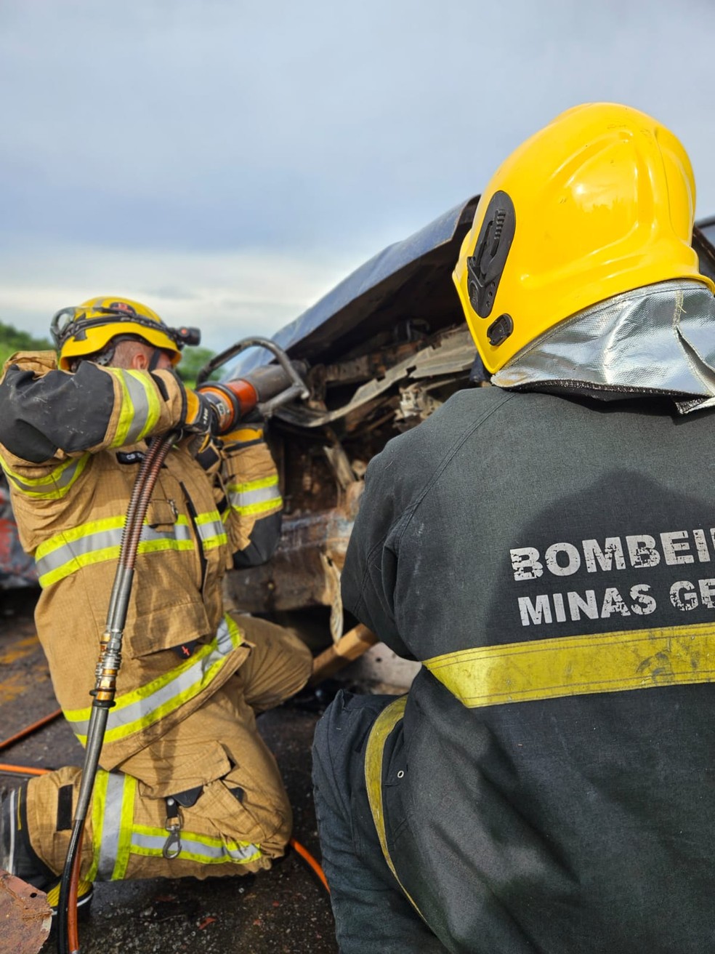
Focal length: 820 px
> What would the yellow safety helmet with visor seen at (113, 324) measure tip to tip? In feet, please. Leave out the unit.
1.1
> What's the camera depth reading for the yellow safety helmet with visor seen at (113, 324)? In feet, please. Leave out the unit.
5.9
